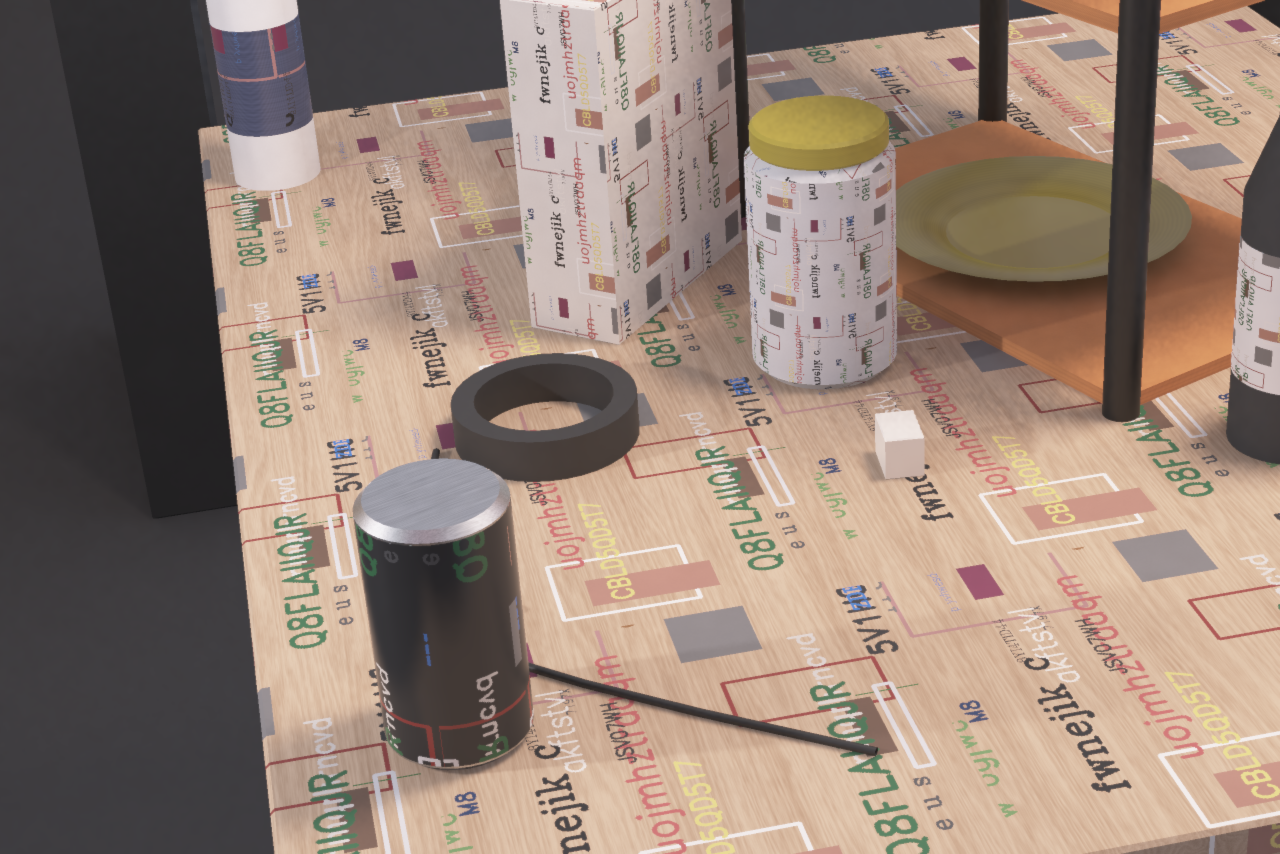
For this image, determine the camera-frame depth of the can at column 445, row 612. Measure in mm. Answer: 921
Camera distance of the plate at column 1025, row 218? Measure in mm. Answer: 1398
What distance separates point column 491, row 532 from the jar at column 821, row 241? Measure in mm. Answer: 351
